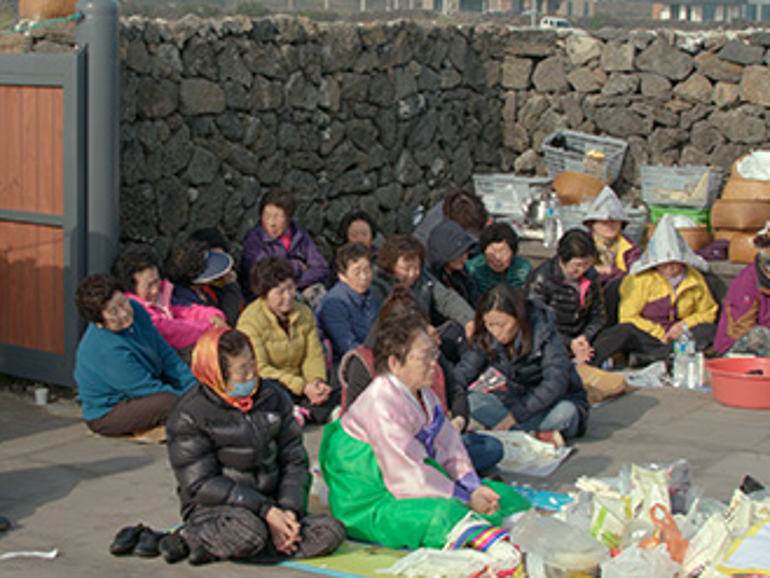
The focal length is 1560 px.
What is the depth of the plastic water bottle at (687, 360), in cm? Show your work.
Opposite edges: (684, 330), (688, 389)
True size ≈ 39.2 cm
Size in the image = sqrt((688 - 684)^2 + (389 - 330)^2) = 59 px
Depth = focal length * true size / size in the image = 1560 * 39.2 / 59 = 1036.5 cm
